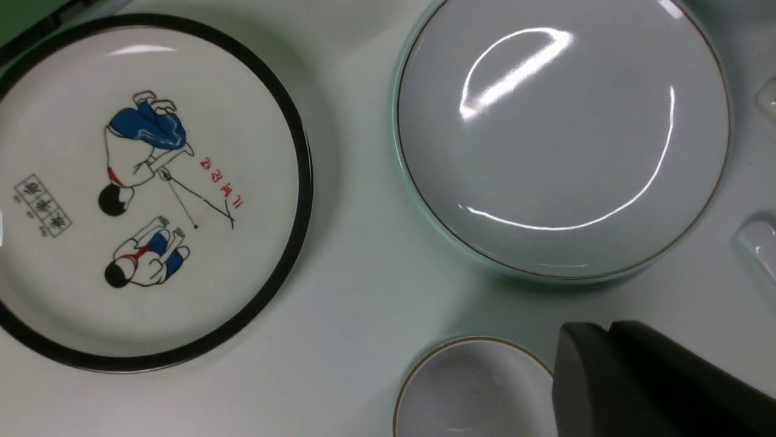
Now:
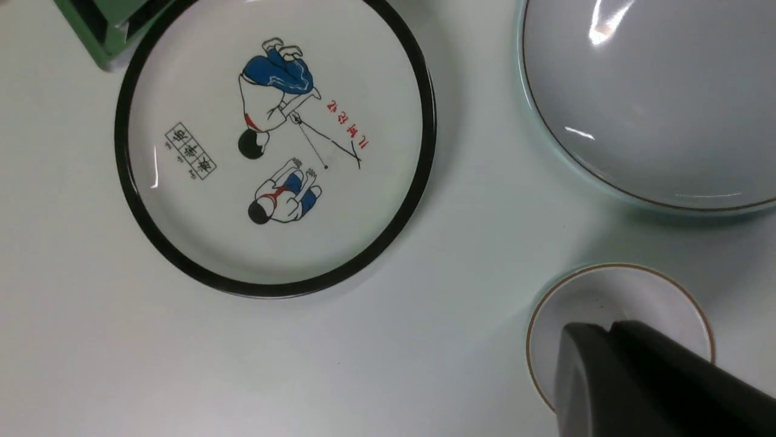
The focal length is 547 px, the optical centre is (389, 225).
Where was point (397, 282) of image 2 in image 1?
[269, 350]
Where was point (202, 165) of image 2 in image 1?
[56, 221]
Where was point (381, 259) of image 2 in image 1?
[252, 325]
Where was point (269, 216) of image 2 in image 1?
[128, 279]
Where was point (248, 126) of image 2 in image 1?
[111, 181]
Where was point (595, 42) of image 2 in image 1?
[465, 116]
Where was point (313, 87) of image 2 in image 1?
[185, 143]
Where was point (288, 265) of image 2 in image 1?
[148, 333]
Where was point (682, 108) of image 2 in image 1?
[543, 182]
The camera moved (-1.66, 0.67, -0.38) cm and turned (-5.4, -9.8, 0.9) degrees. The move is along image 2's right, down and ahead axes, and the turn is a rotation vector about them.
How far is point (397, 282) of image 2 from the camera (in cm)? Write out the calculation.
Match in image 1: (269, 350)
Lens distortion: small
Without the rotation = (269, 350) rotated by (5.4, 9.8, -0.9) degrees = (367, 296)
Shift in x = 367 − 397 = -30 px
Pixels from centre = 367 − 389 = -22 px
Depth = (focal length × move right − pixels from centre × move ahead) ÷ shift = (547 × (-1.66) − (-22) × (-0.38)) ÷ (-30) = (-908.02 − 8.36) ÷ (-30) = -916.38 ÷ (-30) = 30.5 cm
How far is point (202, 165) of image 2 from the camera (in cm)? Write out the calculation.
Match in image 1: (56, 221)
Lens distortion: small
Without the rotation = (56, 221) rotated by (5.4, 9.8, -0.9) degrees = (172, 176)
Shift in x = 172 − 202 = -30 px
Pixels from centre = 172 − 389 = -217 px
Depth = (focal length × move right − pixels from centre × move ahead) ÷ shift = (547 × (-1.66) − (-217) × (-0.38)) ÷ (-30) = (-908.02 − 82.46) ÷ (-30) = -990.48 ÷ (-30) = 33.0 cm
